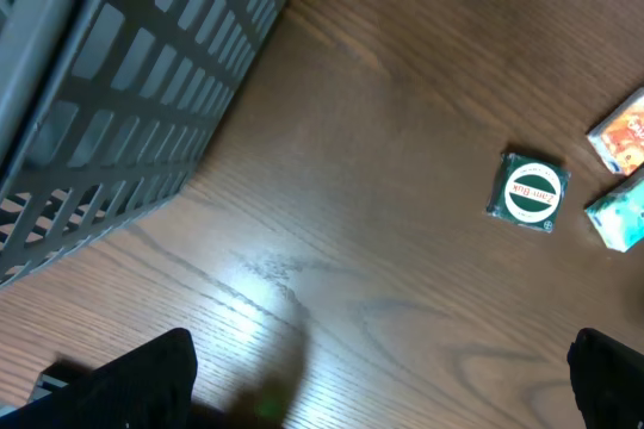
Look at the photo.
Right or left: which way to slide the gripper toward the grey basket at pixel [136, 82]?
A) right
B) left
B

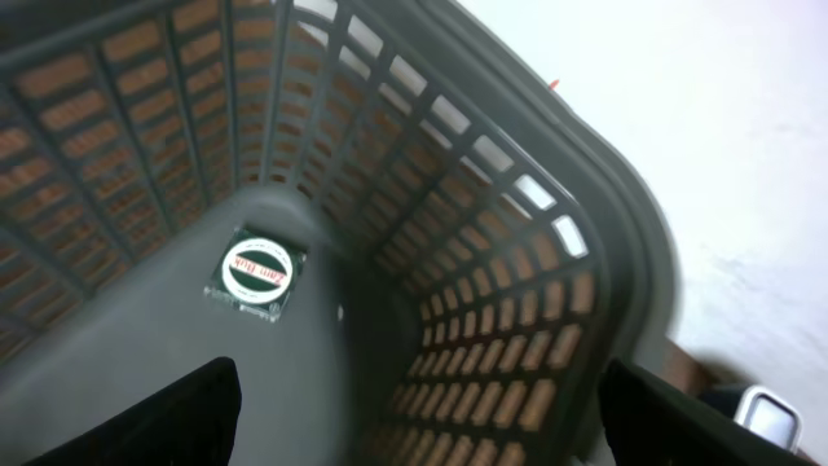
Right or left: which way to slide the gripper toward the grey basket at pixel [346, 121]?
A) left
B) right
A

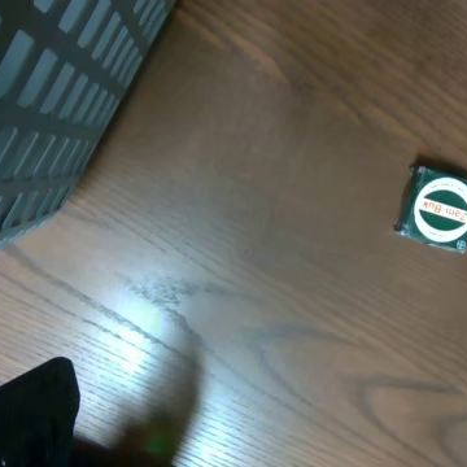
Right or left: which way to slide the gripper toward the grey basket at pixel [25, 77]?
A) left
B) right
A

